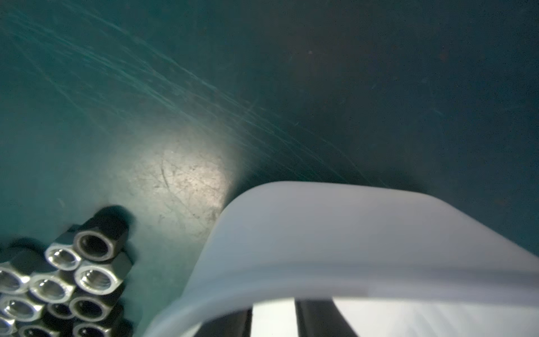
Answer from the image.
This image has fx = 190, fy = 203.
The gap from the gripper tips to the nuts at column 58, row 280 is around 12.5 cm.
